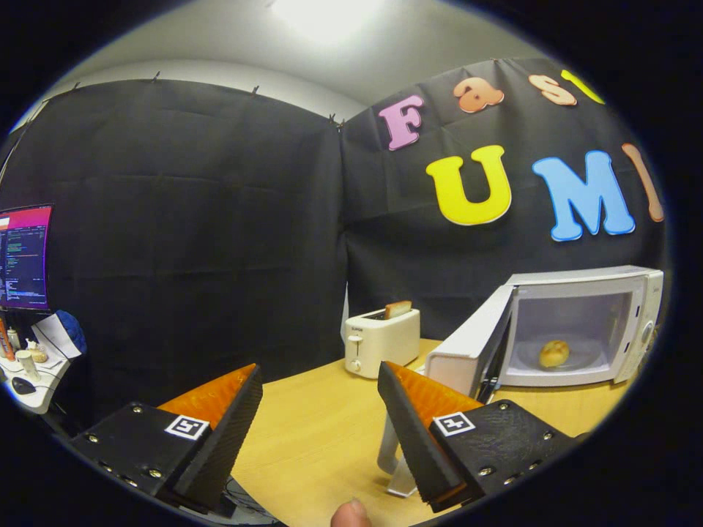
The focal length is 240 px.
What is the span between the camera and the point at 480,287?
68.4cm

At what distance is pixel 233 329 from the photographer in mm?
714

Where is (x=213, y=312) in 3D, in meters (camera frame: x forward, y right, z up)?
(0.676, -0.447, -0.182)

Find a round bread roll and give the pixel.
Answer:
(553, 353)

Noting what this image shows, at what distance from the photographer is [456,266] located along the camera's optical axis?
0.749 metres

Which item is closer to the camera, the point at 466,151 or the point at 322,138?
the point at 466,151

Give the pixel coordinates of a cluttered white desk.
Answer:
(32,366)

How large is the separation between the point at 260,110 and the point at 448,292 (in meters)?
1.194

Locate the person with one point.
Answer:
(351, 514)

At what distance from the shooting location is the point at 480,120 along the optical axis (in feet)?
2.129

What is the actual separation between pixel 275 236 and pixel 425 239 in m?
0.549

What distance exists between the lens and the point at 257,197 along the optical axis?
82.1 centimetres

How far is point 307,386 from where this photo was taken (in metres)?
0.491

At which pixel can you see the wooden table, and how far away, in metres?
(314, 432), 0.298 metres

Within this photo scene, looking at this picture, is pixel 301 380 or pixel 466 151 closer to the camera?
pixel 301 380

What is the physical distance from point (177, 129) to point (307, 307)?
0.987m

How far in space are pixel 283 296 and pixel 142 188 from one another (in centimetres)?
68.9

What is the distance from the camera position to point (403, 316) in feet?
1.857

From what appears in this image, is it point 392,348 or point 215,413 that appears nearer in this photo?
point 215,413

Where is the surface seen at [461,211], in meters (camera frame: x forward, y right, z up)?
(0.740, 0.378, 0.204)

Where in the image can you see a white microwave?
[608, 281]

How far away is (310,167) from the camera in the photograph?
39.42 inches

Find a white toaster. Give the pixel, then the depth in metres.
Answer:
(380,340), 0.498 metres
